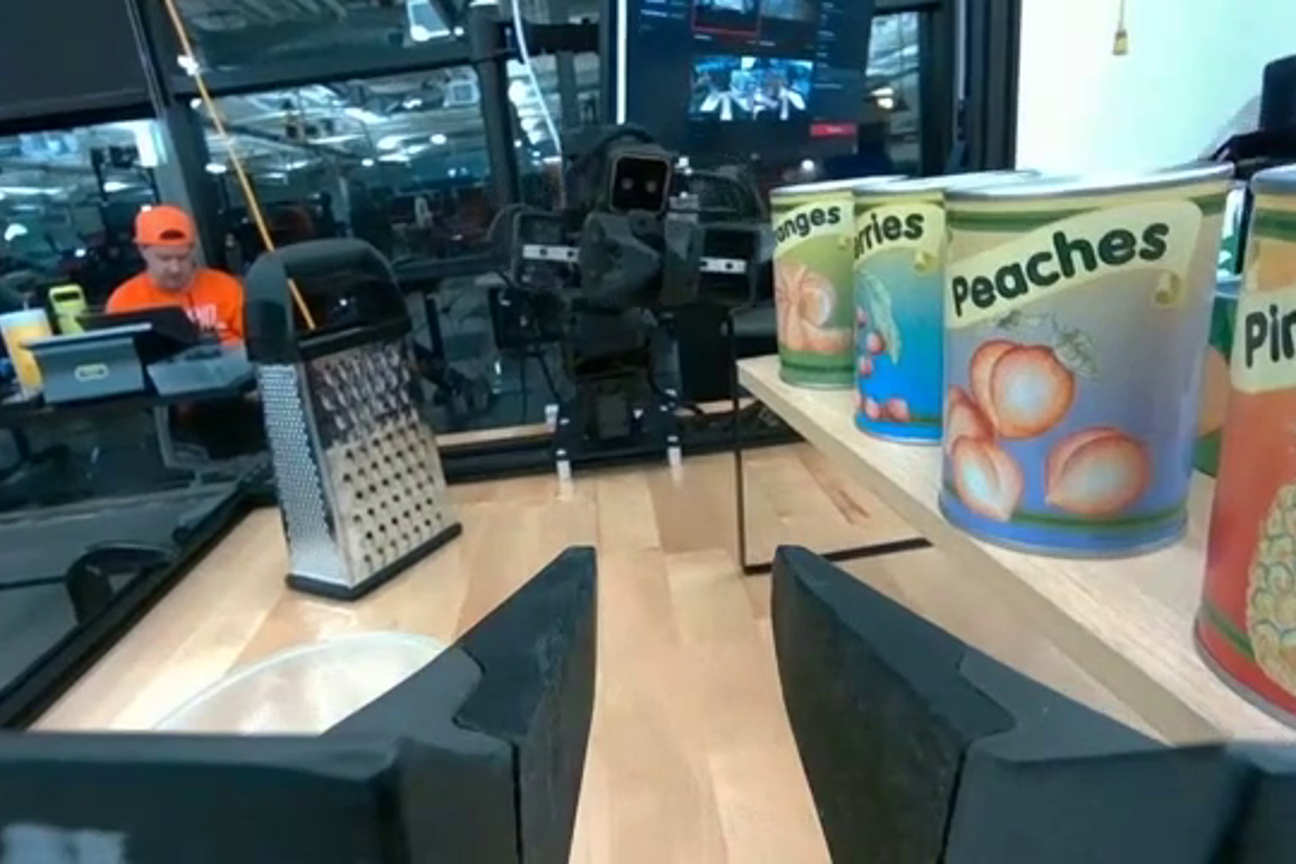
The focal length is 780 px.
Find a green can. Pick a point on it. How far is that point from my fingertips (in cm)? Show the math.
Where the fingertips would meet: pixel (682, 576), depth ≈ 11.0 cm
Green can: pixel (812, 205), depth ≈ 37.4 cm
Ahead = object depth - fingertip depth = 37.4 - 11.0 = 26.4 cm
Right of the fingertips ≈ 8.7 cm
Down from the fingertips ≈ -13.2 cm
Straight-line distance = √(ahead² + right² + down²) = √(26.4² + 8.7² + (-13.2)²) = 30.8 cm
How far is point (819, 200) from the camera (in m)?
0.371
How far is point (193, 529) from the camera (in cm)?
67.0
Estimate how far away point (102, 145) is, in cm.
316.5
